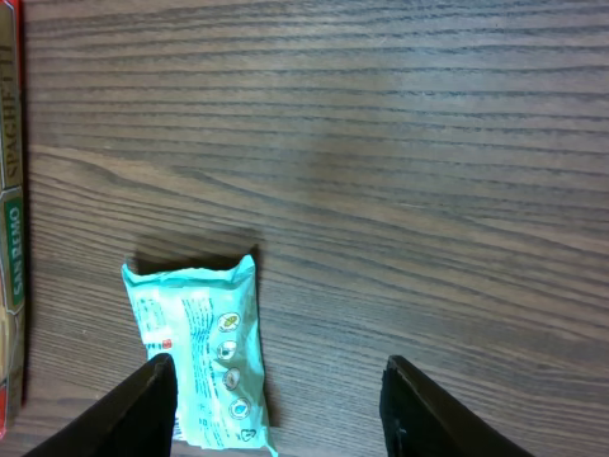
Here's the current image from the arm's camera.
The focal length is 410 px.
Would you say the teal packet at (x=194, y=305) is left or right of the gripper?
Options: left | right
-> left
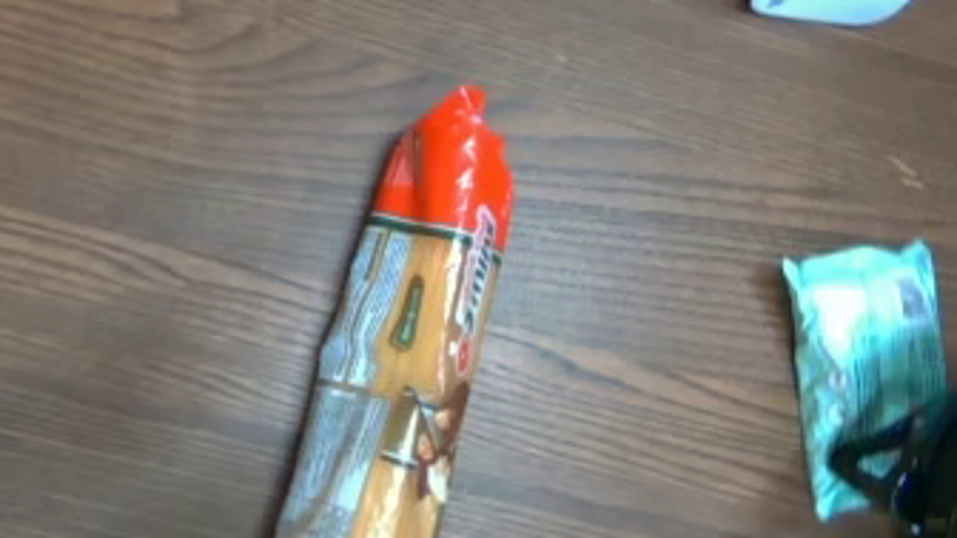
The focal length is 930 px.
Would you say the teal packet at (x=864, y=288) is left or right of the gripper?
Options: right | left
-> right
